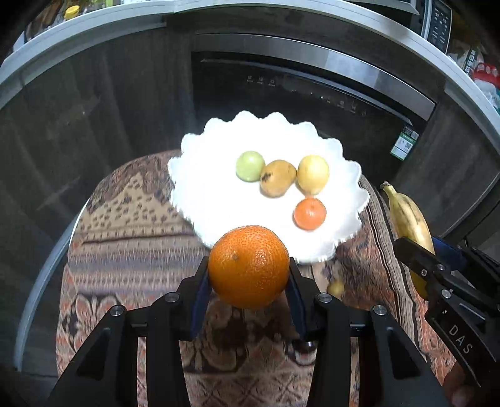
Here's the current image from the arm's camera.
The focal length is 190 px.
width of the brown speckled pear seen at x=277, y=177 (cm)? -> ~4.8 cm.
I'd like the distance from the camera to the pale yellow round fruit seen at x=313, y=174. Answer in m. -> ~0.274 m.
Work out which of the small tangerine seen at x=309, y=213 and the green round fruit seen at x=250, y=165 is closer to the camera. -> The small tangerine.
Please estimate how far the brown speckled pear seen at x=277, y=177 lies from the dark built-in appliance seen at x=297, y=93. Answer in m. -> ~0.246 m.
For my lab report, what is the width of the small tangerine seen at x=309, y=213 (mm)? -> ~47 mm.
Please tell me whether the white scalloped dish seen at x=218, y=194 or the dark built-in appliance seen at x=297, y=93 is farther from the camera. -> The dark built-in appliance.
